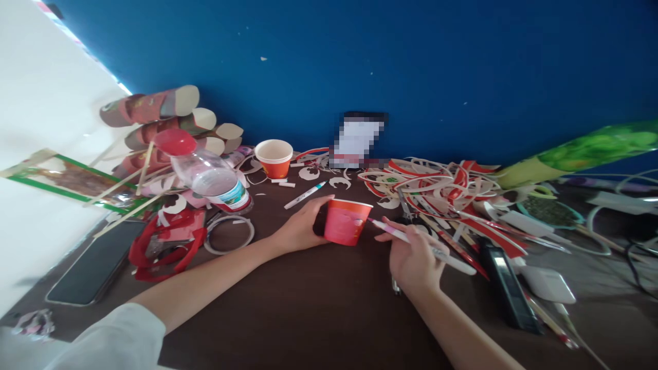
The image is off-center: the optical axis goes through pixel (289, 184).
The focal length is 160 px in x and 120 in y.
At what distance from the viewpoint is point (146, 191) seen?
325 mm

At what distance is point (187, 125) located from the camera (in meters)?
0.276

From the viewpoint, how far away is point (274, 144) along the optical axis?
33.1 centimetres

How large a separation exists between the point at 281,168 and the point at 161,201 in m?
0.271

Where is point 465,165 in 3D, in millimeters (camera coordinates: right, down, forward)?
(354, -50, 329)

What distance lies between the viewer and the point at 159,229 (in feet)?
0.990

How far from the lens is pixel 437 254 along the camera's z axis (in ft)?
0.657

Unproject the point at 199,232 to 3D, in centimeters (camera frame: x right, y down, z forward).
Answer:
(-14.5, 10.2, 26.2)

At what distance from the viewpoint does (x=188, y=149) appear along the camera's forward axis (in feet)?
0.528

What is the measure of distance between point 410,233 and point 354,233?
0.071 m

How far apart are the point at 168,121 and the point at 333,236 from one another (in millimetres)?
413

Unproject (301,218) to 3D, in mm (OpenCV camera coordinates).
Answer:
(19, 73, 265)

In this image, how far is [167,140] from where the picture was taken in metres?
0.148

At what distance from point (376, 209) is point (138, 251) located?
438 mm

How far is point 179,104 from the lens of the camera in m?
0.250

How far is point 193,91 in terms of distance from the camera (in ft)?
0.899

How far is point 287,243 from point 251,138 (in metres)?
0.320
